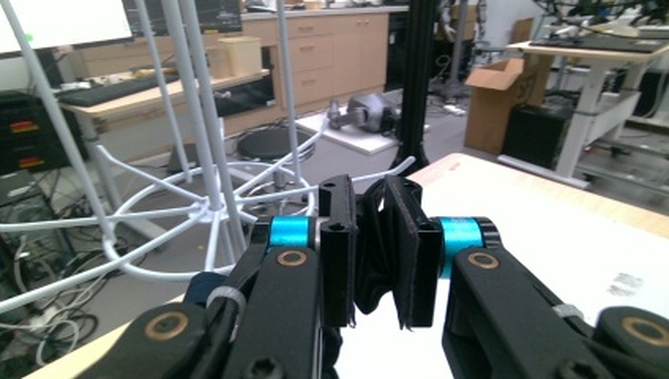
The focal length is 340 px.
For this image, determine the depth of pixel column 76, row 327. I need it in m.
About 1.14 m.
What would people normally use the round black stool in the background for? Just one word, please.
Sitting
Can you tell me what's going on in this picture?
A black robotic gripper holds a piece of dark material over a pale tabletop, with a white metal rack and a cluttered lab or workshop behind it.
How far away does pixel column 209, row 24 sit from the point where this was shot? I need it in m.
About 1.64 m.
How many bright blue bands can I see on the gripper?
There are two bright blue bands.
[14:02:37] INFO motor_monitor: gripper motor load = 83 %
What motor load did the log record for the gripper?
It recorded 83 %.
